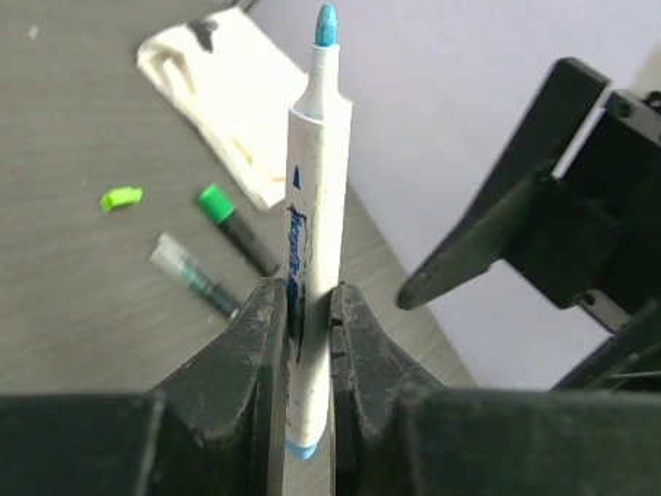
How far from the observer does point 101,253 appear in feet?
1.57

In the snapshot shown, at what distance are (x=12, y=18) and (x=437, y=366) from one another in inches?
23.03

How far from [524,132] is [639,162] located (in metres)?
0.05

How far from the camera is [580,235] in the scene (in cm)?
27.1

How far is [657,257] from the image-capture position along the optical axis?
255mm

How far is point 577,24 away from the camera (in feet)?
2.39

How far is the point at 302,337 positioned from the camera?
0.14 m

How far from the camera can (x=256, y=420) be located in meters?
0.08

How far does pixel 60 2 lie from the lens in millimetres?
603

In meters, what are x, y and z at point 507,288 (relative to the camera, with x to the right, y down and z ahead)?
(0.223, 0.050, 0.807)

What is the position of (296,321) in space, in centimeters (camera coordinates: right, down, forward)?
(-0.7, 1.6, 14.0)

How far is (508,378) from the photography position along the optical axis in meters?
0.82

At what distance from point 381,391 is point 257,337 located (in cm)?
3.0

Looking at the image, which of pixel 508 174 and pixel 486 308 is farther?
pixel 486 308

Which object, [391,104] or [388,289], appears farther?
[391,104]

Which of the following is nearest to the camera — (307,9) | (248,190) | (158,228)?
(158,228)

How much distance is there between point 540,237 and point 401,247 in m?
0.59

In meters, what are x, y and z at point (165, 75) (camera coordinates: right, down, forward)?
(-0.172, -0.181, 0.646)

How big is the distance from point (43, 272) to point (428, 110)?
551 mm

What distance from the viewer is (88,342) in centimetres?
43.0

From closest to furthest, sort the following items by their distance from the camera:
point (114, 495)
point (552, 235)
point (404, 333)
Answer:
point (114, 495) → point (552, 235) → point (404, 333)

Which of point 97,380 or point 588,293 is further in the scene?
point 97,380

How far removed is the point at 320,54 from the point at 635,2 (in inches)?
28.19
